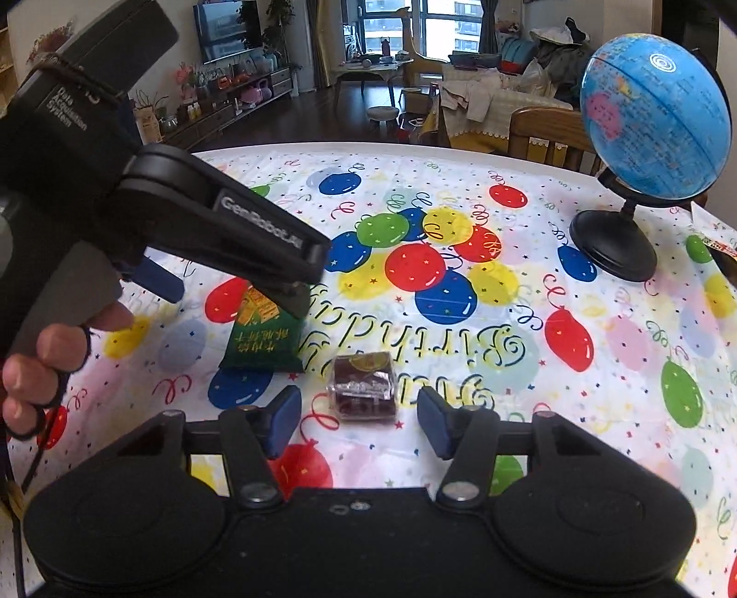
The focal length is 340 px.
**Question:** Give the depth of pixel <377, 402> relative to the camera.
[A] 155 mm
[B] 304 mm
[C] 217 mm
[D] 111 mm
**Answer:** A

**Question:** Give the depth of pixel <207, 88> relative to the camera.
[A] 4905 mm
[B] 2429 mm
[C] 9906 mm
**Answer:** B

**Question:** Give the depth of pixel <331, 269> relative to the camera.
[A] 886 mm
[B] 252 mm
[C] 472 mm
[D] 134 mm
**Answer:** B

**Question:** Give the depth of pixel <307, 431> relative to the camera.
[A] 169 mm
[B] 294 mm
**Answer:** A

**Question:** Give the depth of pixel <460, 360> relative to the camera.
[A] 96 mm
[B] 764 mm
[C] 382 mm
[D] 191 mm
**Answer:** D

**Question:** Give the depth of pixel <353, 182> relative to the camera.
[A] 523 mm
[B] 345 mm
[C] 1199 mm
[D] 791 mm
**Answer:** B

